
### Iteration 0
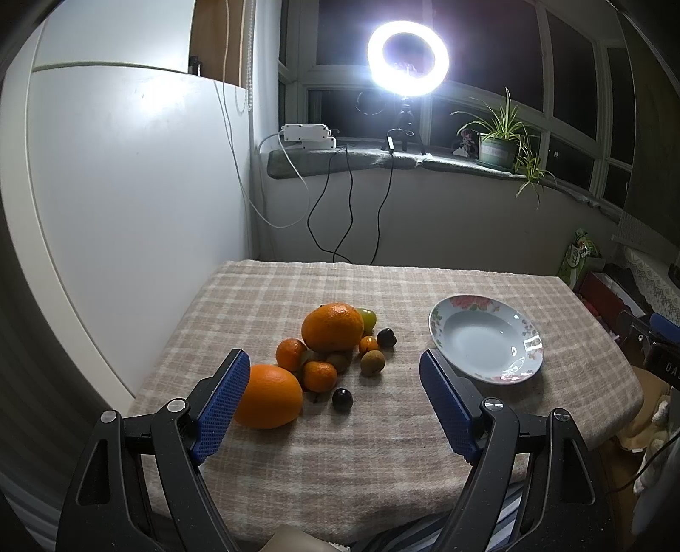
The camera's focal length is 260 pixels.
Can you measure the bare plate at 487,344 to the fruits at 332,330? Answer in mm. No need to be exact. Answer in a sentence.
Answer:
It's about 226 millimeters.
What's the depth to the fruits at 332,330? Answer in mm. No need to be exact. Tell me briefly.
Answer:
Somewhere near 289 millimeters.
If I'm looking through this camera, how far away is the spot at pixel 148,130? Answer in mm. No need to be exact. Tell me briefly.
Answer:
About 247 millimeters.
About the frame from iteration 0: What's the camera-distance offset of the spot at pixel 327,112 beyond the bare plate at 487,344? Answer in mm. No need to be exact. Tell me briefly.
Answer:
Looks like 920 millimeters.
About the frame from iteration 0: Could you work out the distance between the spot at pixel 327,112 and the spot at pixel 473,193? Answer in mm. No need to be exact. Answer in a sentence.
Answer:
I'd say 1000 millimeters.

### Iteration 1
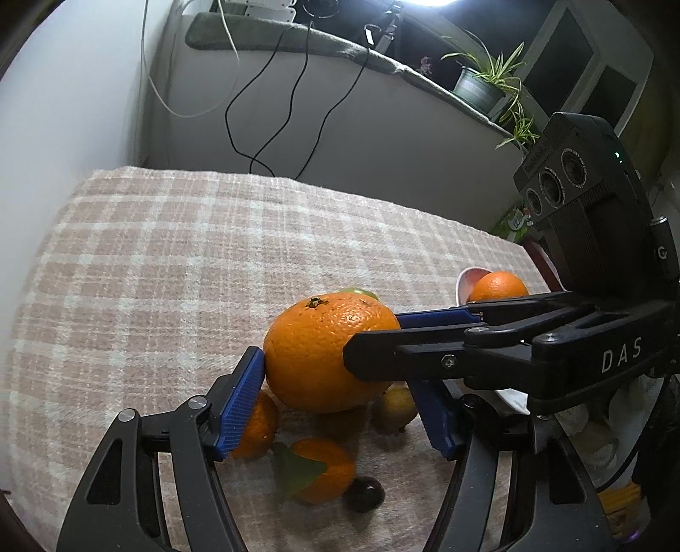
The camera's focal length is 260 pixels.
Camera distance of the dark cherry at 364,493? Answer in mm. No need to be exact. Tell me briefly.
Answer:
Roughly 107 millimeters.
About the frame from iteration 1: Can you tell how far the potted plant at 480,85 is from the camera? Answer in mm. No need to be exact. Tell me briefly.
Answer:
Roughly 480 millimeters from the viewpoint.
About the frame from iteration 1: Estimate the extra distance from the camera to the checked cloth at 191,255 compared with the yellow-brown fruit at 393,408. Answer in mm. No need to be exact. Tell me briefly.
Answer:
35 millimeters farther.

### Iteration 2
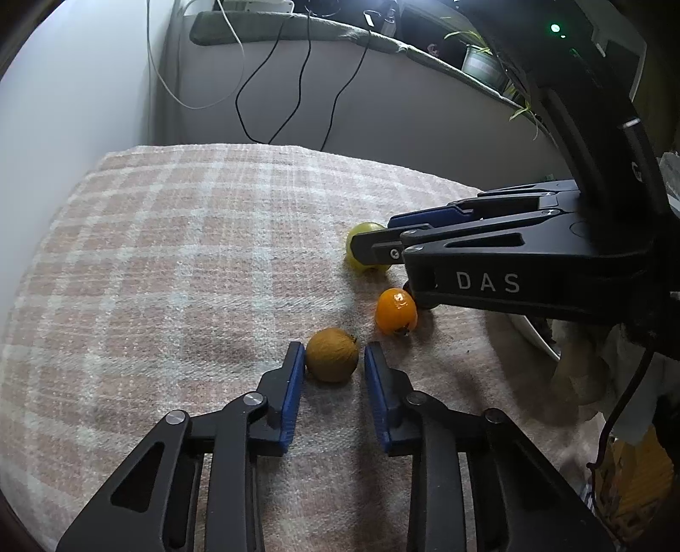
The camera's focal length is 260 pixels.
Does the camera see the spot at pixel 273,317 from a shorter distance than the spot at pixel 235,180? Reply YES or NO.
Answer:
YES
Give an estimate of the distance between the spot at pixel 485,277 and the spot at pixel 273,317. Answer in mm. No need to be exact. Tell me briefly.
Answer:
Around 106 millimeters, point to point.
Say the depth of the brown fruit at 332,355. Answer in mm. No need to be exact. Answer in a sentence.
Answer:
That's 109 millimeters.
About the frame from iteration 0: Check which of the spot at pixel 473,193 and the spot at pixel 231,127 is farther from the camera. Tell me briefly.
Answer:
Looks like the spot at pixel 473,193.
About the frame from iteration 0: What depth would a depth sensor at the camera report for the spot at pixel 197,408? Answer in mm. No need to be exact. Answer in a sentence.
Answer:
The camera is 71 millimeters from the spot at pixel 197,408.
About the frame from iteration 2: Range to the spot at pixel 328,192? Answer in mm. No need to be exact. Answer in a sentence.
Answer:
Its depth is about 226 millimeters.
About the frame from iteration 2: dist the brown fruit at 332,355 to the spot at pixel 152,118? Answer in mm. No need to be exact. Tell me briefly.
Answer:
~540 millimeters
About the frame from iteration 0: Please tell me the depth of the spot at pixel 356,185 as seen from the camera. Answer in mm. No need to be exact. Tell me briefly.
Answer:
Looks like 680 millimeters.
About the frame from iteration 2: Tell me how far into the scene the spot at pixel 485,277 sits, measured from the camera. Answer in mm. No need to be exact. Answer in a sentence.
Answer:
It's roughly 62 millimeters from the lens.
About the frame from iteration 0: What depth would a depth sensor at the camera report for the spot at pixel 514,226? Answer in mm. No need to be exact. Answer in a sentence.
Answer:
The depth is 724 millimeters.
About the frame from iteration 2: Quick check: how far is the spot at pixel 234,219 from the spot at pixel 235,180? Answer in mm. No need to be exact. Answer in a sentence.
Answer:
It comes to 55 millimeters.
